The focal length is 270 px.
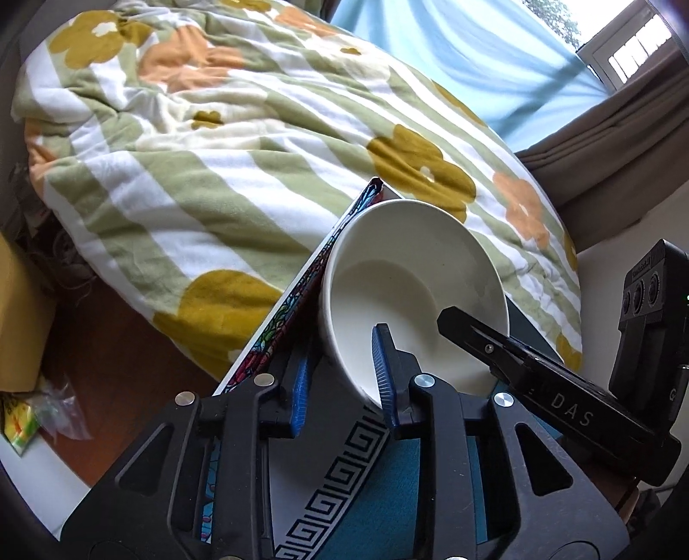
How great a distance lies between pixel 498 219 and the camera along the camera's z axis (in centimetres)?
67.0

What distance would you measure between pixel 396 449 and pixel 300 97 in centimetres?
63.5

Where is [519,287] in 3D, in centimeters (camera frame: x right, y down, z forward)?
(49.3, 6.2, 63.3)

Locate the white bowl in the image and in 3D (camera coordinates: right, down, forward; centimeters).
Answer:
(401,276), at (3.6, 0.7, 16.9)

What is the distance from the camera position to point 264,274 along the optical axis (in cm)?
37.7

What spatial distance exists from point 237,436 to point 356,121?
0.62m

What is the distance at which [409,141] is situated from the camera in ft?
1.95

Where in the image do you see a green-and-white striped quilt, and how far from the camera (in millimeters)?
(215, 129), 409 millimeters

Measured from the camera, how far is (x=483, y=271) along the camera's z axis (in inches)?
6.07

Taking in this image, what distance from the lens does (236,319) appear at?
1.139 ft

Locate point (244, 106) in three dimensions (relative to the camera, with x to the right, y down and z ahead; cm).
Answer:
(-20.5, -32.6, 44.6)

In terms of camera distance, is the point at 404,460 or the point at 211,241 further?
the point at 211,241

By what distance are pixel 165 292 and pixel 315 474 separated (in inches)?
12.77

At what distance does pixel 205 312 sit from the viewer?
0.33 metres

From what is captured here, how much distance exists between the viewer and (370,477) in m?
0.14

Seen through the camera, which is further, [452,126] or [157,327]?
[452,126]

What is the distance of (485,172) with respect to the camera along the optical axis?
734mm

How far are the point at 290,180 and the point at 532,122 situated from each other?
1262mm
